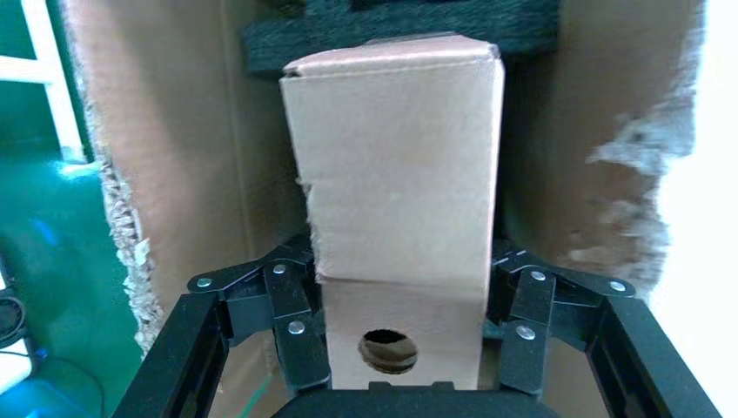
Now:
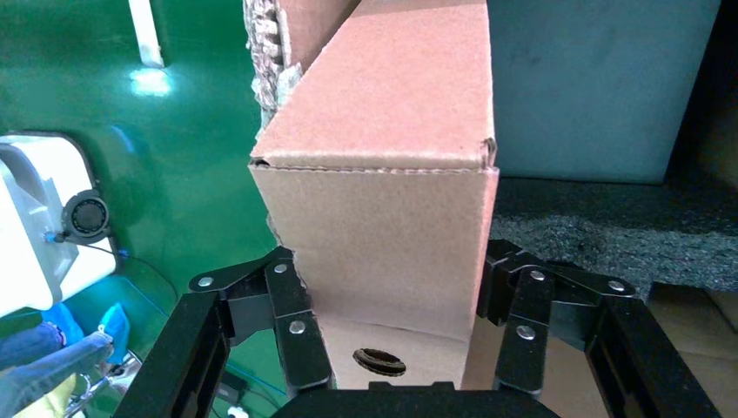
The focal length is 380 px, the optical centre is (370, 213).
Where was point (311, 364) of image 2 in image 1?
on the gripper
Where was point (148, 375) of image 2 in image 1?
on the gripper
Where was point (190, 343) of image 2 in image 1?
on the gripper
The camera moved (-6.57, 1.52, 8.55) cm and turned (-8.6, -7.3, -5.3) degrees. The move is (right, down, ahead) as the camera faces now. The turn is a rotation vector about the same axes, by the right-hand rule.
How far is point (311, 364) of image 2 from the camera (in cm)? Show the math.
Same point in image 1: it moves with the camera, so can't triangulate
Depth: about 8.6 cm
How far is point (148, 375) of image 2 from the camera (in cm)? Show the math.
Same point in image 1: it moves with the camera, so can't triangulate
Depth: about 8.4 cm
